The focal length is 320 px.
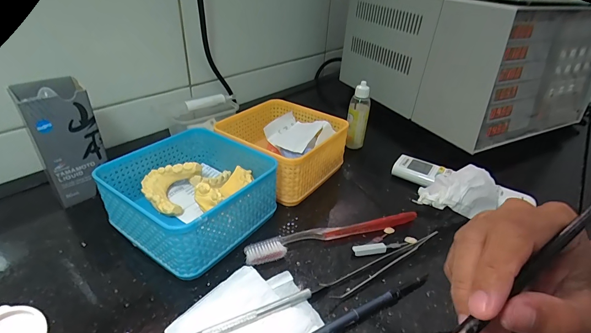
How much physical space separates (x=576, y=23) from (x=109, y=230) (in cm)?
71.6

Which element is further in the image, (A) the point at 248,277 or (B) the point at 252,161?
(B) the point at 252,161

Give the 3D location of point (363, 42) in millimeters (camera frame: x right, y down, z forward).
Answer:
(133, -244, 620)

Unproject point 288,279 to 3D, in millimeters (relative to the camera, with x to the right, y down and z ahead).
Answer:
(-6, 97, 270)

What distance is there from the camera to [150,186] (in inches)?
13.11

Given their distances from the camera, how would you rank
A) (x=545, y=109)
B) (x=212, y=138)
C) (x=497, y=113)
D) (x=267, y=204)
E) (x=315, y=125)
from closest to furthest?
(x=267, y=204) < (x=212, y=138) < (x=315, y=125) < (x=497, y=113) < (x=545, y=109)

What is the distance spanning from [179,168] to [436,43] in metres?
0.39

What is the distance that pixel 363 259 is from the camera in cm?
29.9

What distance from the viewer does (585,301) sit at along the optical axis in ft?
0.50

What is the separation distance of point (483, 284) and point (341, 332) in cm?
13.1

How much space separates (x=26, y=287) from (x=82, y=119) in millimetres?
157

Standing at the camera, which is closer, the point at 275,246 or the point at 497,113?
the point at 275,246

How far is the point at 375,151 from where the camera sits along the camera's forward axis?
2.105ft

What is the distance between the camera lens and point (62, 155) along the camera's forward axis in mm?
321

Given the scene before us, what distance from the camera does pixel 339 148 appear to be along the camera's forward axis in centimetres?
40.8

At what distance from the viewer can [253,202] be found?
0.30m

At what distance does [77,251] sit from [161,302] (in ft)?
0.35

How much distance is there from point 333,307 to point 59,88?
348mm

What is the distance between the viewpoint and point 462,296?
157mm

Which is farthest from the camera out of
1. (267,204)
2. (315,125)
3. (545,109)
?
(545,109)

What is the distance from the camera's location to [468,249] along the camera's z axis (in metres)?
0.16

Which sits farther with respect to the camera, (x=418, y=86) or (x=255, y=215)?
(x=418, y=86)

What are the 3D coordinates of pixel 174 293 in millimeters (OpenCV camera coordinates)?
(-100, 105, 262)
